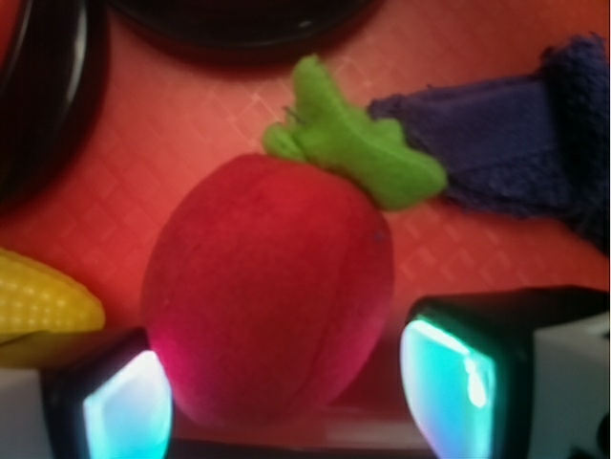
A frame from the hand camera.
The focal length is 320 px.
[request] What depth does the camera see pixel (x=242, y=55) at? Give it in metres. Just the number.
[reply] 0.077
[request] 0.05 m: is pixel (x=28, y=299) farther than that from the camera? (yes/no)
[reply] yes
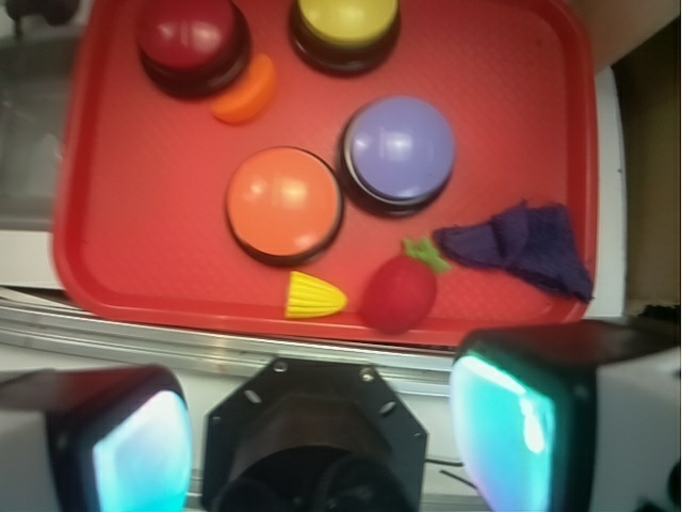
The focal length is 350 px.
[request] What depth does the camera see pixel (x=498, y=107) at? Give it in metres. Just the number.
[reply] 0.277
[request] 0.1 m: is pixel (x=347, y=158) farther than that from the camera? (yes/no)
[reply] yes
